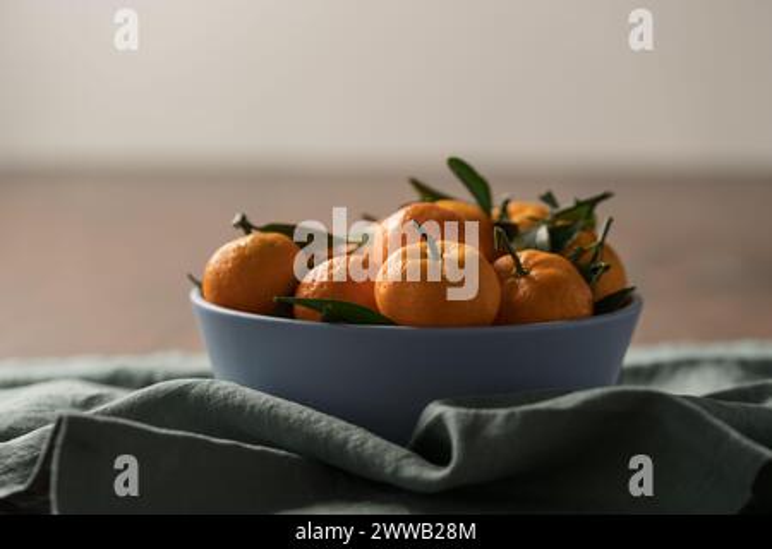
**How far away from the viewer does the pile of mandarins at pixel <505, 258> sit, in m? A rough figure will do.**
0.79 metres

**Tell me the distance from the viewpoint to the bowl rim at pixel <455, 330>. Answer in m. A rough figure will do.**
0.73 metres

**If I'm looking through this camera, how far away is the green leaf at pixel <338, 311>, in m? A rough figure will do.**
0.75 metres

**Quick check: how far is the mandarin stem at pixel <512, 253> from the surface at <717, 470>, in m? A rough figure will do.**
0.14 metres

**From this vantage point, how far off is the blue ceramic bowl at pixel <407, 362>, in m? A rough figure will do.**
0.74 metres

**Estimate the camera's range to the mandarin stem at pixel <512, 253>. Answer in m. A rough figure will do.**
0.77 metres

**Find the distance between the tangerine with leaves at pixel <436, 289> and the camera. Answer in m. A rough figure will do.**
0.74 metres

